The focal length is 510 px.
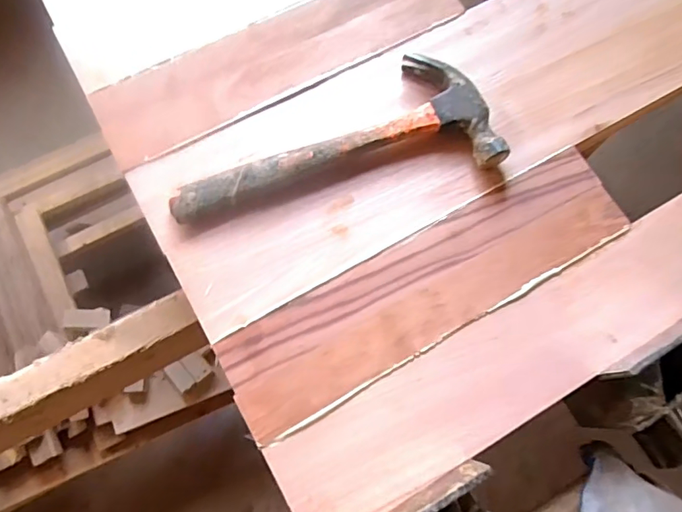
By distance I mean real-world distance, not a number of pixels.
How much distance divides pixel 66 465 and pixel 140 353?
24.69 inches

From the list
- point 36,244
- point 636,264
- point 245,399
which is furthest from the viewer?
point 36,244

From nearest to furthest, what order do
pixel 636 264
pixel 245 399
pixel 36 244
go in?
pixel 245 399
pixel 636 264
pixel 36 244

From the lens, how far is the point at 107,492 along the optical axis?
1.166 metres

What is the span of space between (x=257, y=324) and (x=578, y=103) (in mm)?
374

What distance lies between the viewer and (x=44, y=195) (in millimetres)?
1132

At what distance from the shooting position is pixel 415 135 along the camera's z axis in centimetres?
46.4

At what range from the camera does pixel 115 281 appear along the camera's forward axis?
115.7cm

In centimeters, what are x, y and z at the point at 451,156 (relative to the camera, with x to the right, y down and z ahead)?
(10.2, -9.2, 47.2)

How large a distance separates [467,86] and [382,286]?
0.659 feet

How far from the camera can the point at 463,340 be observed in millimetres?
427

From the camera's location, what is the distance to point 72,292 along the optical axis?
1.069 meters

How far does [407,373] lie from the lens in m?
0.421

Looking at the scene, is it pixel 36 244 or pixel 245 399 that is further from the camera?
pixel 36 244

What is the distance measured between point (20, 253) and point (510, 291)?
1012 mm

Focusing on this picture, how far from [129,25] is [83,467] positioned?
0.837m

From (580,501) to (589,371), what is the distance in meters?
0.118

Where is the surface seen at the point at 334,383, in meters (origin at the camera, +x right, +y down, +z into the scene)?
(-0.005, 0.103, 0.415)

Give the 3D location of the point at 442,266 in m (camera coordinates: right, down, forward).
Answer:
(0.088, 0.009, 0.445)

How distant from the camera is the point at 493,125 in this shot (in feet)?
1.603

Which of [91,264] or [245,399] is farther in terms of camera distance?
[91,264]

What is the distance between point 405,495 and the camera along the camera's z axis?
0.395 m

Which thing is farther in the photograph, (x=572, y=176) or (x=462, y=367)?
(x=572, y=176)
